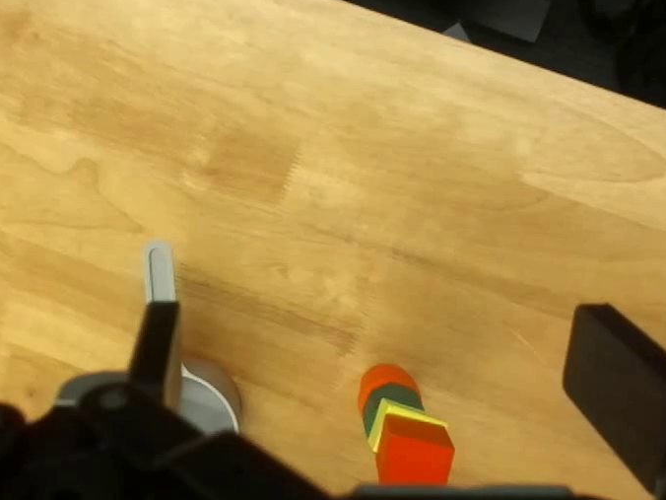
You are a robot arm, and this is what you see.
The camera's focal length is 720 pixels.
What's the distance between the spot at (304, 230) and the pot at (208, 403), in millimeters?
135 mm.

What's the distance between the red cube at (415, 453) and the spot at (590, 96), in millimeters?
261 mm.

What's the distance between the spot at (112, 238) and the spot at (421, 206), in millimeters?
215 mm.

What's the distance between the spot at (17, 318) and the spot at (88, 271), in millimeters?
66 mm.

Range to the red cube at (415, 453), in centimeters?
37.4 cm.

